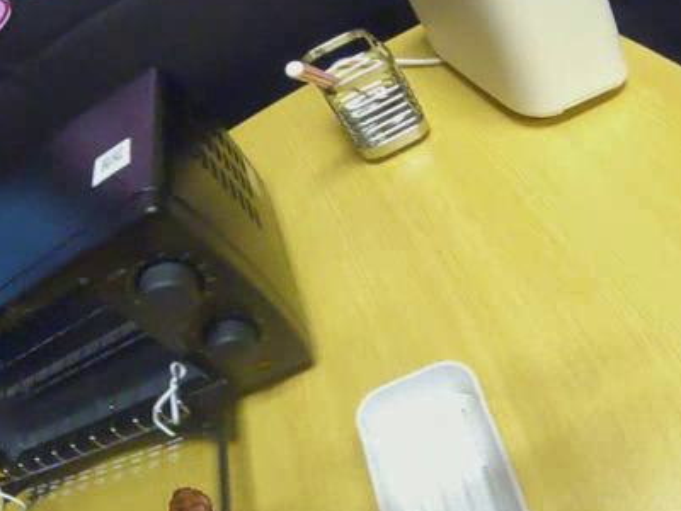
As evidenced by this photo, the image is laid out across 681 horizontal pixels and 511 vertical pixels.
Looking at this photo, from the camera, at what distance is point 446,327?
365 mm

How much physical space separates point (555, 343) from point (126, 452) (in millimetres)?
339

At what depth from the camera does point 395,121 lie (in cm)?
48.9

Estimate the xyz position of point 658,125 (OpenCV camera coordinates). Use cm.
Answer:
(26.8, -12.7, 39.4)

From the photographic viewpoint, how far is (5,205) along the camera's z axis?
396 mm

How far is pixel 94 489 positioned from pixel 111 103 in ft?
1.25

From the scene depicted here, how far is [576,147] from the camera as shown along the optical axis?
42.1 centimetres

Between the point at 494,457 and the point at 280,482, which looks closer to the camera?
the point at 494,457

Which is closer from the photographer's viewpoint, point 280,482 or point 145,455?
point 280,482

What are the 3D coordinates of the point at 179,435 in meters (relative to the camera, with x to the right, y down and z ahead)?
(-0.117, 0.154, 0.384)

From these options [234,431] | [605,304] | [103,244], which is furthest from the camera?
[234,431]

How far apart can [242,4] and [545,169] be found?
0.52 meters

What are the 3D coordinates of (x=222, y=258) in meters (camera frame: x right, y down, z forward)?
(-0.064, 0.001, 0.300)

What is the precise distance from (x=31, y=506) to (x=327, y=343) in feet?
1.08

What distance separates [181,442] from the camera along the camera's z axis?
0.39 metres

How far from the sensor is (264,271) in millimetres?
355

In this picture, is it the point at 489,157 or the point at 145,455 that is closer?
the point at 145,455

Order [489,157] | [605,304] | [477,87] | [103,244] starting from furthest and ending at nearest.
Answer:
[477,87]
[489,157]
[605,304]
[103,244]

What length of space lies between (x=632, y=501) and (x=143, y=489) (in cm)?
34.1

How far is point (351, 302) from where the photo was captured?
16.47 inches

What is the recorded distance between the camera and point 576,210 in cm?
38.2

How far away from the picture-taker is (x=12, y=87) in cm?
66.5

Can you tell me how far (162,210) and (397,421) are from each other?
18.8 centimetres
